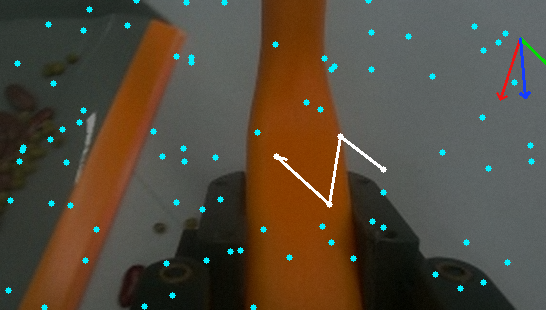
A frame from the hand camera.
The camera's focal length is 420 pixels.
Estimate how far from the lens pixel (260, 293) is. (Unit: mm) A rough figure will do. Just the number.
77
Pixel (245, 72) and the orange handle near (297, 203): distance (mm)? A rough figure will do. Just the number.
119
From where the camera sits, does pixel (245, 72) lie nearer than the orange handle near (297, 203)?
No.
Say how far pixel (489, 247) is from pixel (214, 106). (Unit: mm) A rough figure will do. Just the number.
124
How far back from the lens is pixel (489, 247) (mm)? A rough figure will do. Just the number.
161
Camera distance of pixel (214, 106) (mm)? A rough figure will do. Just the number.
185
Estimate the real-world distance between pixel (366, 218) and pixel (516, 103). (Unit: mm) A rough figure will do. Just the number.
148
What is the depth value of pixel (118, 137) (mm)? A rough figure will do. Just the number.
166
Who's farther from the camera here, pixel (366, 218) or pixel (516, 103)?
pixel (516, 103)
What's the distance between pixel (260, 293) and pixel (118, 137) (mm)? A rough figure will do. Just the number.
113
